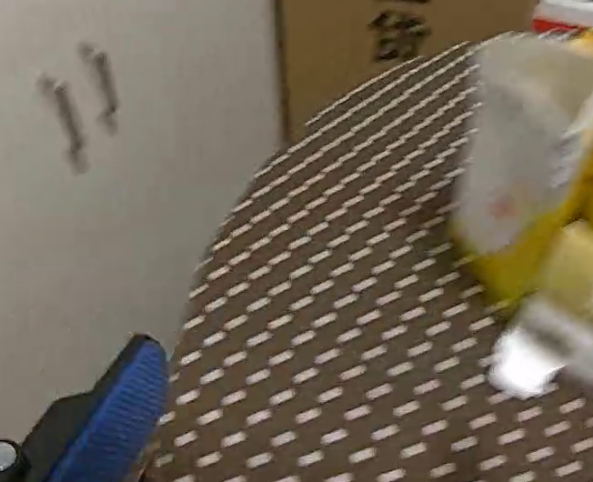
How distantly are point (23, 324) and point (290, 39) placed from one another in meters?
0.704

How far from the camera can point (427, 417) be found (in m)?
0.186

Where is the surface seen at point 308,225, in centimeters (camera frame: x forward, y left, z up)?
(25.4, -0.6, 0.7)

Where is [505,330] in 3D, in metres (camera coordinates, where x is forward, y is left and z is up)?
(0.206, -0.080, -0.036)

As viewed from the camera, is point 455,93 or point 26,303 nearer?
point 455,93

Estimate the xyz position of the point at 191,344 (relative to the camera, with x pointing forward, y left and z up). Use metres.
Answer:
(0.214, 0.041, -0.040)

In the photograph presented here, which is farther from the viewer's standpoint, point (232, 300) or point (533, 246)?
point (232, 300)

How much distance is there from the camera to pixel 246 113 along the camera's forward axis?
0.983 metres

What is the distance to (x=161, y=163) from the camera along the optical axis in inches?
30.34

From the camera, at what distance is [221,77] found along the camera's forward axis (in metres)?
0.864

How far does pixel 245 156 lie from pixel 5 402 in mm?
620

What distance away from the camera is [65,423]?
0.088m

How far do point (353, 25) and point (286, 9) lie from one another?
13.2 cm

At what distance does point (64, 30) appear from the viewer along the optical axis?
0.521 m

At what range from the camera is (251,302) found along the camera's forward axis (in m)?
0.226

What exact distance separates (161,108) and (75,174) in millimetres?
181

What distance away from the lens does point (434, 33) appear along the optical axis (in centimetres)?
88.5

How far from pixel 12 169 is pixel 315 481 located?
1.547 feet

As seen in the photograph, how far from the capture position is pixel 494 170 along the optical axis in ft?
0.602

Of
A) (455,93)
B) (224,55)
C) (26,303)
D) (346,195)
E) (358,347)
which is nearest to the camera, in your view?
(358,347)

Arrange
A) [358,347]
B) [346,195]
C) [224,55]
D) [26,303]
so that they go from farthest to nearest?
[224,55] > [26,303] > [346,195] > [358,347]

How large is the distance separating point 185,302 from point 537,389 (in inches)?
31.43

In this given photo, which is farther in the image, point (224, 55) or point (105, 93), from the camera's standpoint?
point (224, 55)
